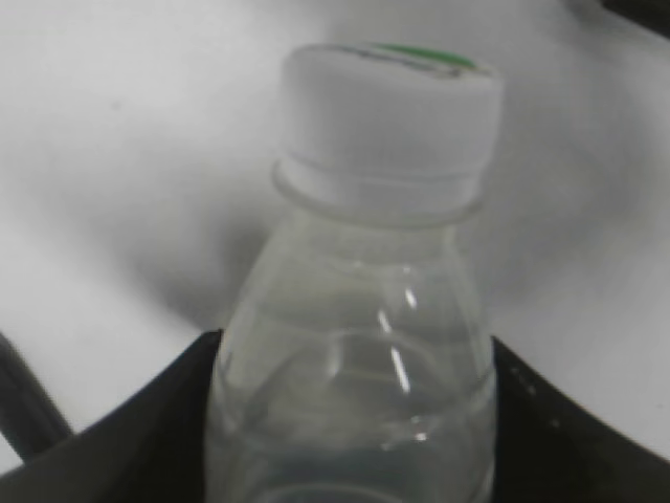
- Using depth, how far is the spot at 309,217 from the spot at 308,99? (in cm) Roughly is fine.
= 3
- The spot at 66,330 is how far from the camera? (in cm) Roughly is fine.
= 13
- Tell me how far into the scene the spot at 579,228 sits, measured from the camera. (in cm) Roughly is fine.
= 12
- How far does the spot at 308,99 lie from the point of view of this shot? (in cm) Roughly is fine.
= 11
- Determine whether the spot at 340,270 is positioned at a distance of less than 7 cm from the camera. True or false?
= false
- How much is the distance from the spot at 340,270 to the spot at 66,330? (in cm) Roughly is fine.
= 7
